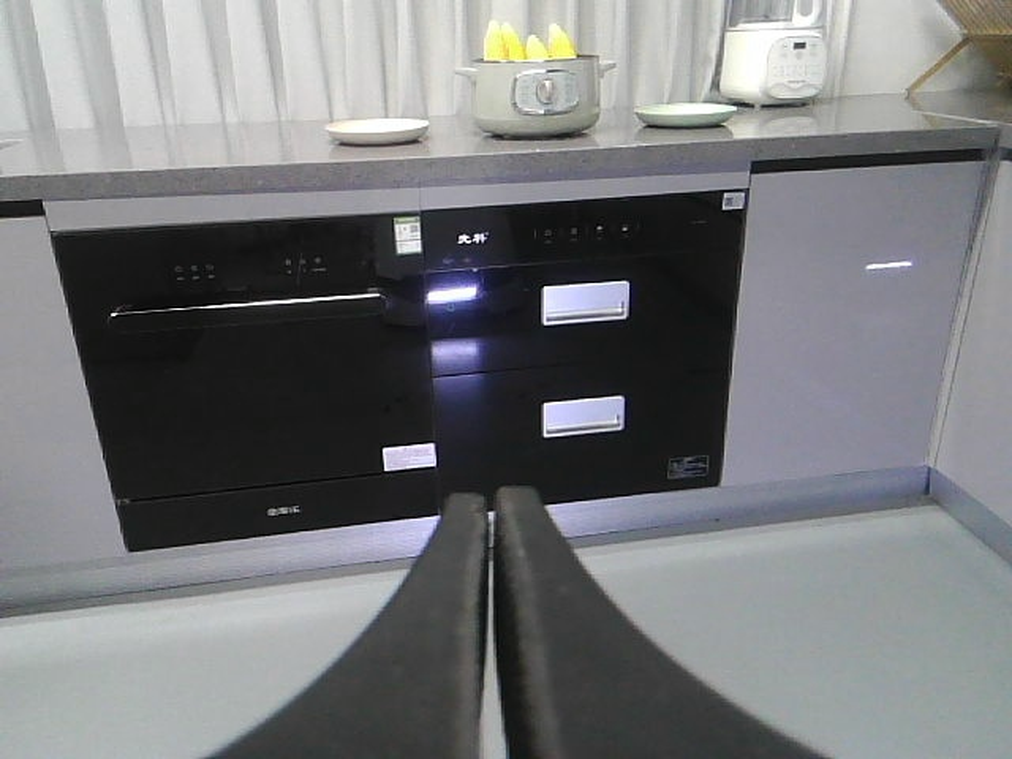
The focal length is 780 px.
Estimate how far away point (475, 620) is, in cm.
8.2
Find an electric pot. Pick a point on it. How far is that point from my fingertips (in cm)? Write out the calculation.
Where the fingertips would meet: at (490, 544), depth: about 12.0 cm
Electric pot: at (525, 98), depth: about 138.8 cm
Forward = object depth - fingertip depth = 138.8 - 12.0 = 126.8 cm
Right of the fingertips: about 6.5 cm
Down from the fingertips: about -47.2 cm
Total distance = sqrt(forward^2 + right^2 + down^2) = sqrt(126.8^2 + 6.5^2 + (-47.2)^2) = 135.5 cm
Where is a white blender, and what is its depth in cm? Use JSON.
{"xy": [775, 38], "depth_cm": 173.8}
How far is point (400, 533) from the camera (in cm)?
159.5
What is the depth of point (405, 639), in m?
0.08
